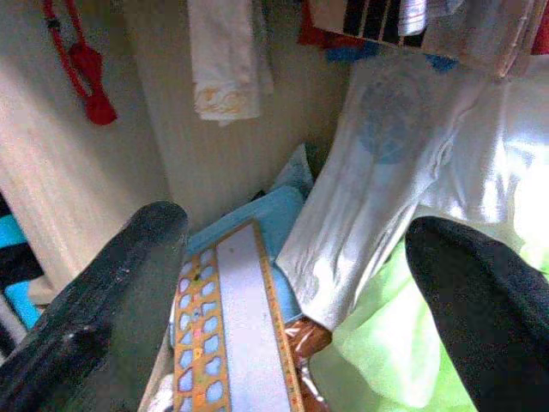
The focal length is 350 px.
Q: Give me the depth of the spot at pixel <238, 254>.
A: 0.619 m
Q: Check: the spot at pixel <364, 324> nearer than 0.3 m to camera?
A: no
Q: Using depth, how far is the spot at pixel <76, 261> from the spot at pixel <493, 76>?
A: 0.459 m
